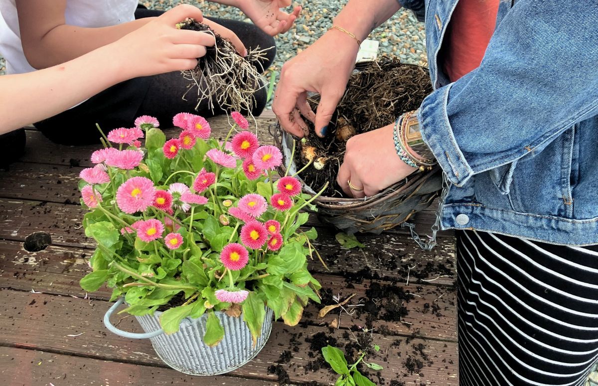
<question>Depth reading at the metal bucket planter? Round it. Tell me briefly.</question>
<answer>Around 61 centimeters.</answer>
